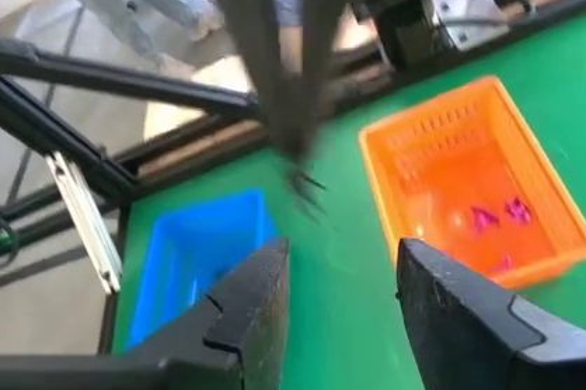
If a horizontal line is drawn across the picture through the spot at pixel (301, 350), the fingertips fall above it.
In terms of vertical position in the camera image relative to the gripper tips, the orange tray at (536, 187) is further up.
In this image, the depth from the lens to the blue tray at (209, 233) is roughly 417 millimeters.
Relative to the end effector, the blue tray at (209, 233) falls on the left.
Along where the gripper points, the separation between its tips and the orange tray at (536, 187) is 195 millimeters.
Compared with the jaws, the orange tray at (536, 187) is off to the right.
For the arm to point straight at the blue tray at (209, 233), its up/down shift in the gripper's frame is 130 millimeters down.
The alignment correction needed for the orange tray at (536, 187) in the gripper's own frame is 142 millimeters right and 53 millimeters down.
